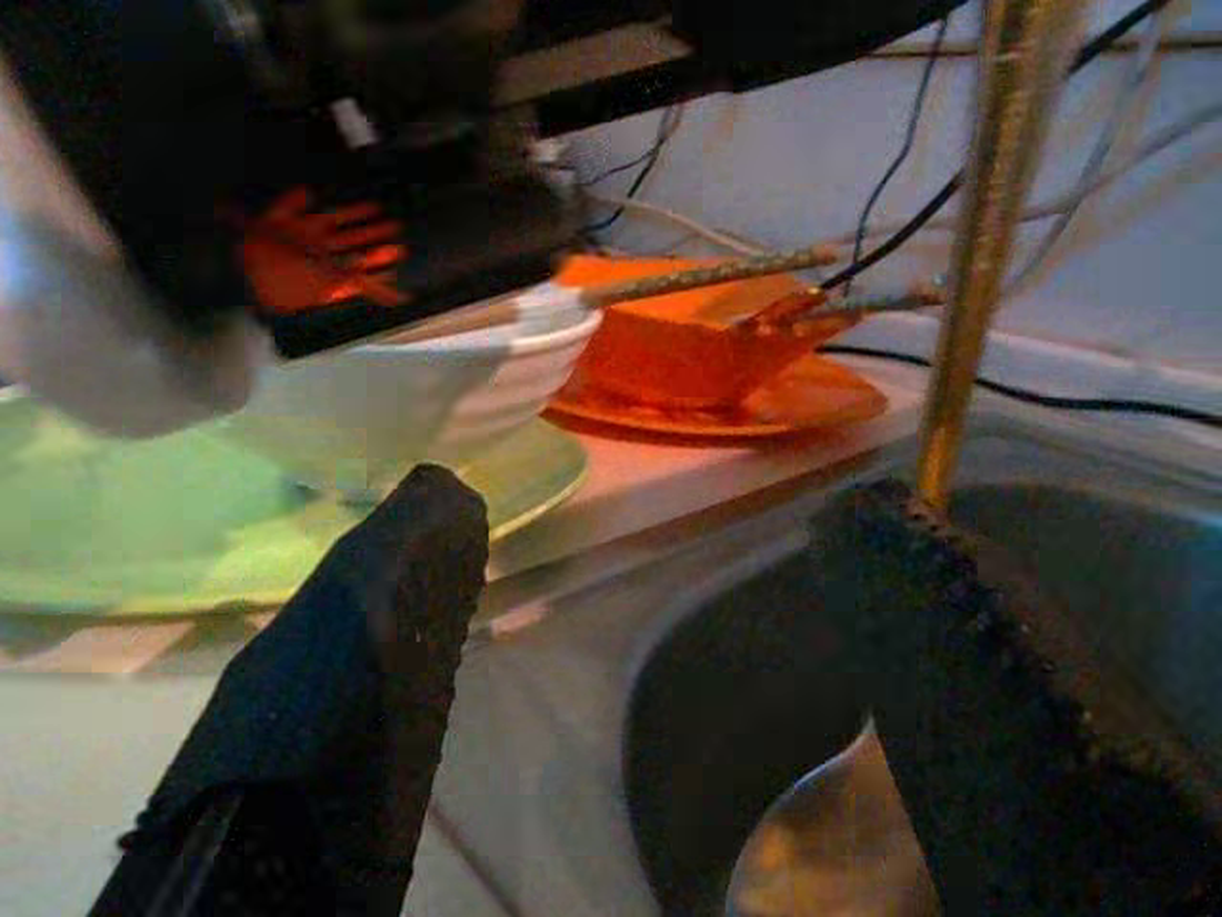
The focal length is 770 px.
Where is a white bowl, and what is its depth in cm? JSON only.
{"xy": [346, 419], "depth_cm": 21.1}
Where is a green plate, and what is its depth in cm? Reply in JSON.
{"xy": [201, 514], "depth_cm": 24.0}
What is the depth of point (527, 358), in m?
0.226
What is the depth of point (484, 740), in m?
0.172
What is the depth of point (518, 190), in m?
0.064
